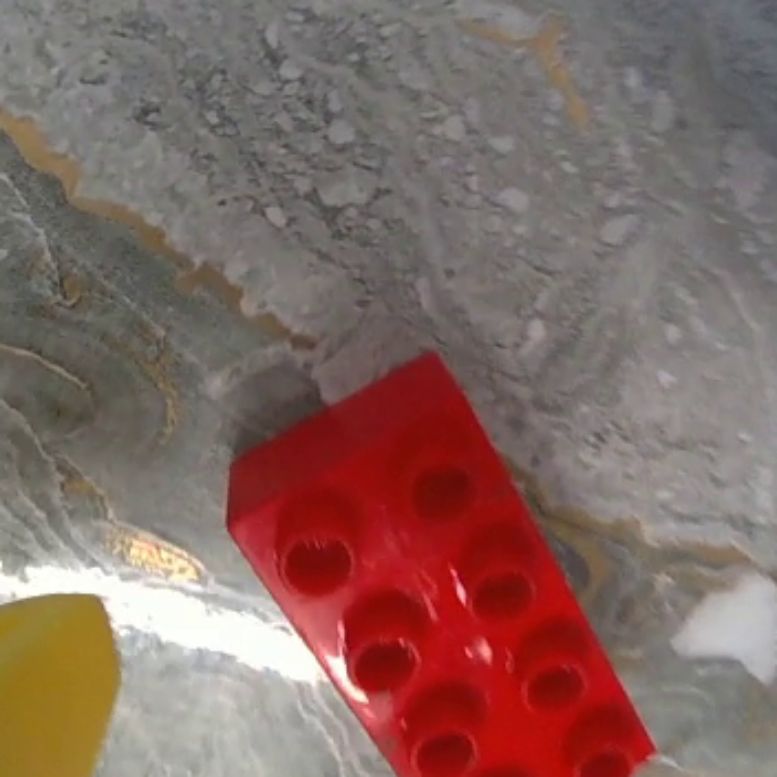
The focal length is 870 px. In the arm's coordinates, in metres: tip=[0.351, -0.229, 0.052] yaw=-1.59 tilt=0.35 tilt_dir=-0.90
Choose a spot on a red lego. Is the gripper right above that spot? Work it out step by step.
Red lego: pixel (380, 519)
Going straight down, the gripper lands at: (459, 579)
Gap right in the image ≈ -0.009 m
Gap up in the image ≈ 0.009 m
Image right, in the arm's axes = (cos(yaw), sin(yaw)) = (cos(-1.59), sin(-1.59)) = (-0.019, -1.000)
Image up, in the arm's axes = (-sin(yaw), cos(yaw)) = (1.000, -0.019)
Move = gap right × image right + gap up × image up = -0.009 × (-0.019, -1.000) + 0.009 × (1.000, -0.019) = (0.009, 0.009) m
Target = tip + move = (0.351, -0.229) + (0.009, 0.009) = (0.360, -0.220) m
Length of the move = √(0.009² + 0.009²) = 0.013 m
Lined up (within 0.02 m)? 0.013 < 0.02, so yes
